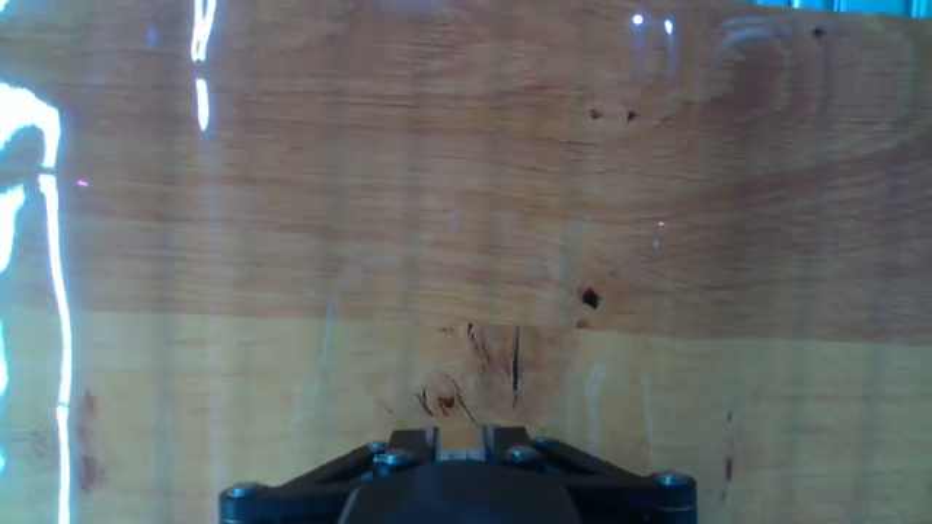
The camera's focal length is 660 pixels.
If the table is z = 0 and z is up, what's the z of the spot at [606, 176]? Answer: It's 0.0 cm up.
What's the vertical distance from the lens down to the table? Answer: It's 32.3 cm up.
